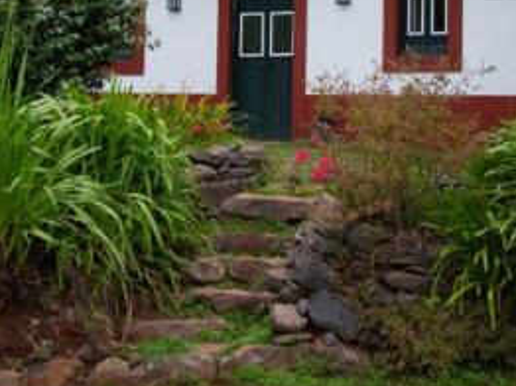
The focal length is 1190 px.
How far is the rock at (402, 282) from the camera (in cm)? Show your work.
Edge pixels: (380, 278), (430, 284)
True span ≈ 30.1 cm
Span in the image = sqrt((430 - 380)^2 + (284 - 278)^2) = 50 px
Depth = focal length * true span / span in the image = 1190 * 30.1 / 50 = 716.4 cm
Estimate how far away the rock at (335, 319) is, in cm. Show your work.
Edge pixels: (306, 301), (359, 326)
True span ≈ 34.1 cm
Span in the image = sqrt((359 - 306)^2 + (326 - 301)^2) = 59 px
Depth = focal length * true span / span in the image = 1190 * 34.1 / 59 = 687.8 cm
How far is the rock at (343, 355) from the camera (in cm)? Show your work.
Edge pixels: (311, 351), (370, 360)
True span ≈ 34.4 cm
Span in the image = sqrt((370 - 311)^2 + (360 - 351)^2) = 60 px
Depth = focal length * true span / span in the image = 1190 * 34.4 / 60 = 682.3 cm
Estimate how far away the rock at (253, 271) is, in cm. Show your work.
Edge pixels: (225, 270), (282, 270)
True span ≈ 36.7 cm
Span in the image = 282 - 225 = 57 px
Depth = focal length * true span / span in the image = 1190 * 36.7 / 57 = 766.2 cm
